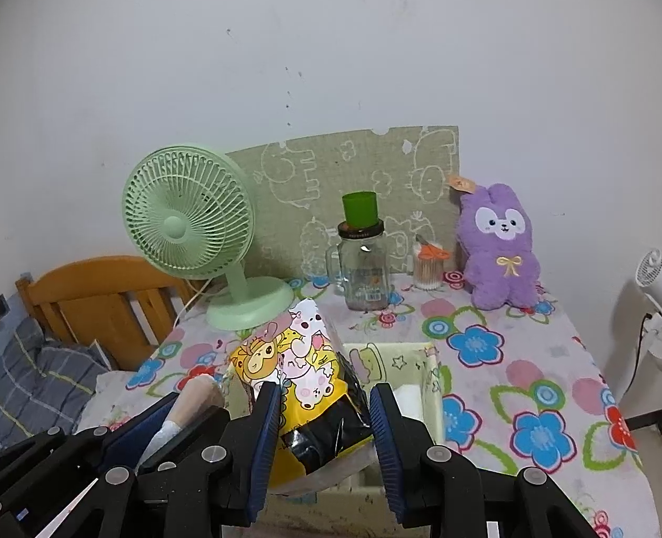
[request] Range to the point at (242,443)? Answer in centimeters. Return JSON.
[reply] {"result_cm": 7.9}
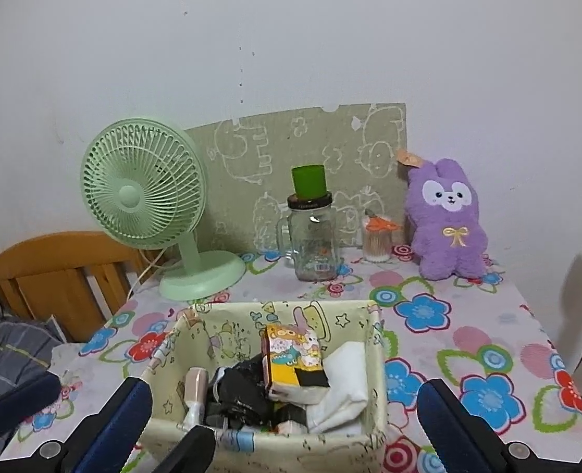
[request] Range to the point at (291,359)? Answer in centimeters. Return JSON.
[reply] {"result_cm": 25.0}
